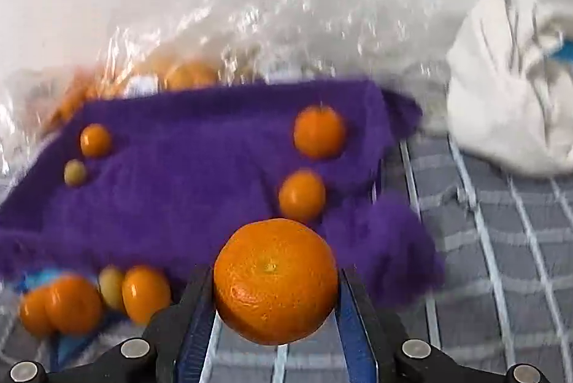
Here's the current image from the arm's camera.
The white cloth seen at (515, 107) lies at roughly 23.3 centimetres from the camera.
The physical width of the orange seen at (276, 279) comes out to 3.6 centimetres.
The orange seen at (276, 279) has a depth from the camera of 10.2 centimetres.
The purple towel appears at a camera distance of 33.4 centimetres.
